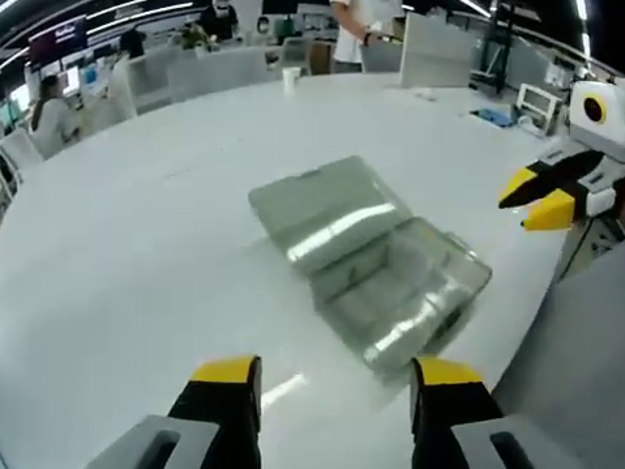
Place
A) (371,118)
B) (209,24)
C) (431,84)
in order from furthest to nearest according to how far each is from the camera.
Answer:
(209,24) → (431,84) → (371,118)

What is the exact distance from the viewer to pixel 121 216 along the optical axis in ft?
1.286

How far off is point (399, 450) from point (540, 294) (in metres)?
0.281

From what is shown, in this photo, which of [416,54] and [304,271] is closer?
[304,271]

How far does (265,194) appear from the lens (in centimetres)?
30.4

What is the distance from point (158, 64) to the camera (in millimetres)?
1304

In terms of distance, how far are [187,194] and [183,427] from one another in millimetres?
432

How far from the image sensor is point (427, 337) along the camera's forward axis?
246mm

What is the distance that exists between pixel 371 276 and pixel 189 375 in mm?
221

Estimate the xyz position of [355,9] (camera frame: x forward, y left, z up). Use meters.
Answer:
(1.216, -0.224, 1.323)

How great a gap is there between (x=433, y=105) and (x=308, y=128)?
0.582 metres

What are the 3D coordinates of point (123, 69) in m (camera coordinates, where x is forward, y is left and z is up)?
(1.215, 1.227, 1.041)

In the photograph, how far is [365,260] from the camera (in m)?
0.291

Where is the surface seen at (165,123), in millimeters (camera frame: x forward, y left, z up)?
(728, 466, 345)

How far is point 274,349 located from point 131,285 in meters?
0.204

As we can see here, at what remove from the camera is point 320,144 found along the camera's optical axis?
22.29 inches

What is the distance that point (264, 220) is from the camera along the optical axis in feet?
0.947

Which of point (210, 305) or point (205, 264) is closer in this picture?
point (210, 305)

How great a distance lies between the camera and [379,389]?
0.212m

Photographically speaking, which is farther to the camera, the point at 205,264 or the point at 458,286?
the point at 205,264

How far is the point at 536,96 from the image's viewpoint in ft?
2.709

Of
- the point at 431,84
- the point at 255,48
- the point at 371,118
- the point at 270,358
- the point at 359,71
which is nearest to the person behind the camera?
the point at 270,358

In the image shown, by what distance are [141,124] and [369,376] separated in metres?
0.970
